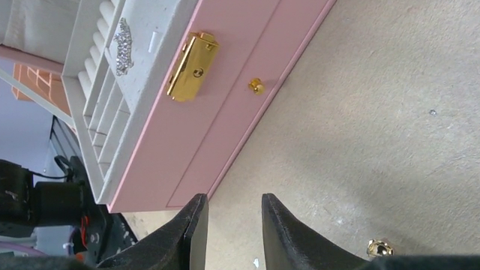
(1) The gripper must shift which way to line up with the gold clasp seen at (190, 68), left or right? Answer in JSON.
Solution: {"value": "left"}
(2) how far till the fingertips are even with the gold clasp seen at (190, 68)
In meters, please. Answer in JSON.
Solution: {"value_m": 0.057}
